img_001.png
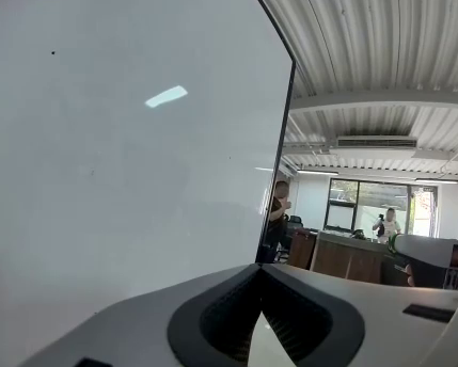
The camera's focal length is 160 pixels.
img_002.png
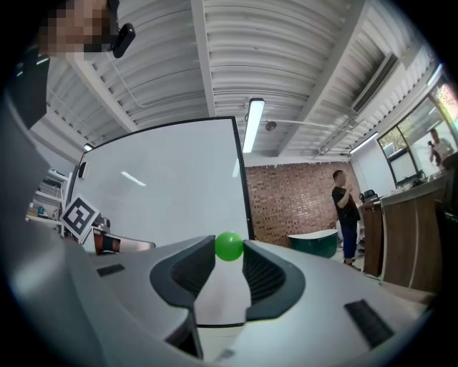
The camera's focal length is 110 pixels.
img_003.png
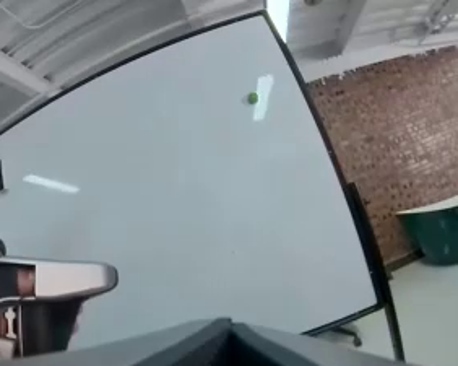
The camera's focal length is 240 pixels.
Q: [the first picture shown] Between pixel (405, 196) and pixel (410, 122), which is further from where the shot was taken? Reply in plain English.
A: It would be pixel (405, 196).
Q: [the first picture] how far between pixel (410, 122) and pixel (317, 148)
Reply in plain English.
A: Around 1.86 m.
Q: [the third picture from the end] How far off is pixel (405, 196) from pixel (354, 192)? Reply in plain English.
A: Close to 1.54 m.
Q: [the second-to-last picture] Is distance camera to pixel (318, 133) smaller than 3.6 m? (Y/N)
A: Y
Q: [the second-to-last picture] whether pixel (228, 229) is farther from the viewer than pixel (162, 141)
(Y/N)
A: N
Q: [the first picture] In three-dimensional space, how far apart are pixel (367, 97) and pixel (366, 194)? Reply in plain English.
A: Close to 3.34 m.
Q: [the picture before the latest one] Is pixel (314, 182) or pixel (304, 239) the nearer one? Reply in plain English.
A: Closer: pixel (304, 239)
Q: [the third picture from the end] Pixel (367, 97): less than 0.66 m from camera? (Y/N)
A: N
